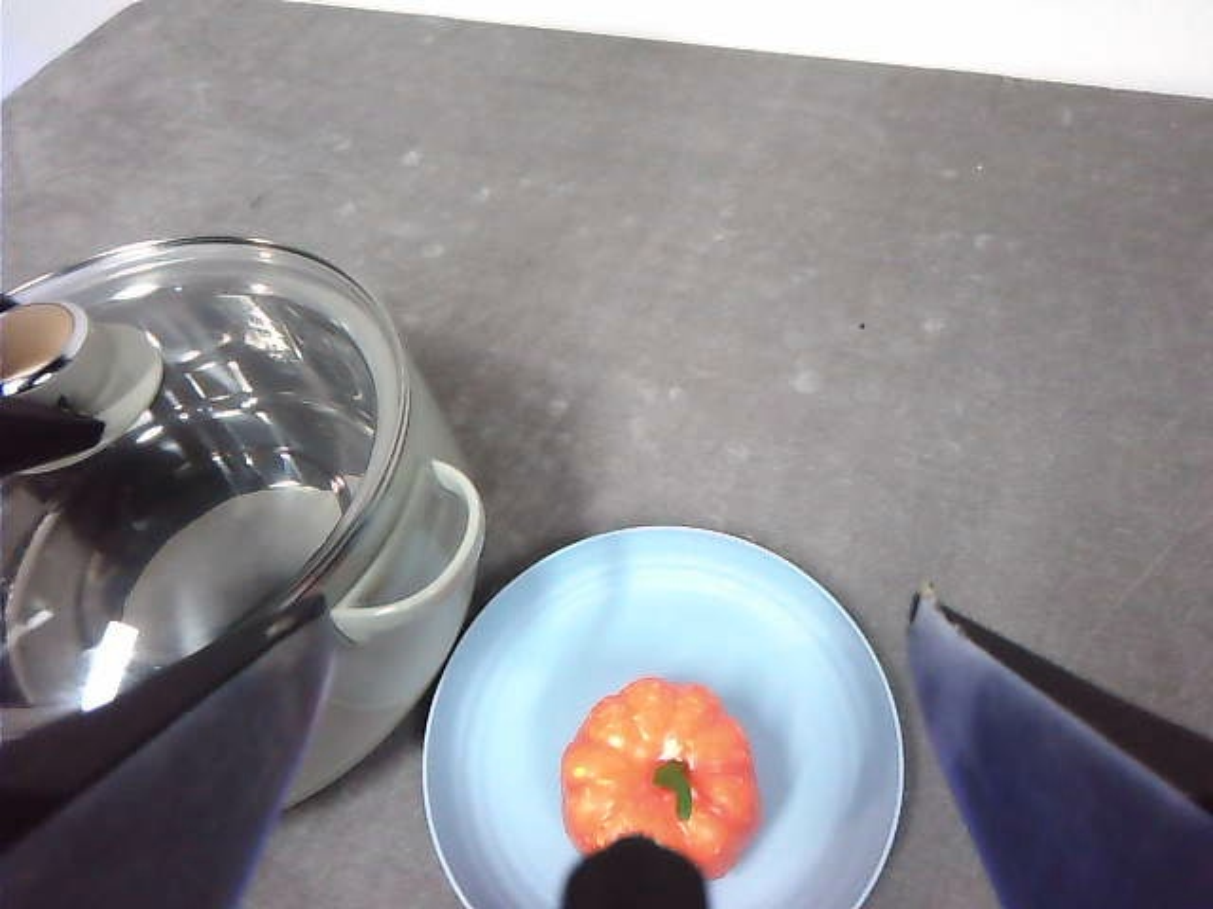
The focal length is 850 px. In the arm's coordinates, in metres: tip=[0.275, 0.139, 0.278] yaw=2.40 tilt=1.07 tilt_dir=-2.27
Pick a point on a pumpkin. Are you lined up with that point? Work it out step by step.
Pumpkin: pixel (662, 767)
Going straight down, the gripper lands: below the picture
Gap right in the picture ≈ 0.004 m
Gap up in the picture ≈ 0.049 m
Picture right, in the arm's axes = (cos(yaw), sin(yaw)) = (cos(2.40), sin(2.40)) = (-0.737, 0.675)
Picture up, in the arm's axes = (-sin(yaw), cos(yaw)) = (-0.675, -0.737)
Move = gap right · picture right + gap up · picture up = 0.004 · (-0.737, 0.675) + 0.049 · (-0.675, -0.737) = (-0.036, -0.033) m
Goal = tip + move = (0.275, 0.139) + (-0.036, -0.033) = (0.239, 0.106) m
Distance to move = √((-0.036)² + (-0.033)²) = 0.049 m
Lined up (within 0.02 m)? 0.049 ≥ 0.02, so no
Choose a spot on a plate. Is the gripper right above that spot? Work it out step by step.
Plate: pixel (571, 646)
Going straight down, the gripper lands: below the picture
Gap right in the picture ≈ -0.038 m
Gap up in the picture ≈ 0.126 m
Picture right, in the arm's axes = (cos(yaw), sin(yaw)) = (cos(2.40), sin(2.40)) = (-0.737, 0.675)
Picture up, in the arm's axes = (-sin(yaw), cos(yaw)) = (-0.675, -0.737)
Move = gap right · picture right + gap up · picture up = -0.038 · (-0.737, 0.675) + 0.126 · (-0.675, -0.737) = (-0.057, -0.119) m
Goal = tip + move = (0.275, 0.139) + (-0.057, -0.119) = (0.218, 0.020) m
Distance to move = √((-0.057)² + (-0.119)²) = 0.132 m
Lined up (within 0.02 m)? 0.132 ≥ 0.02, so no
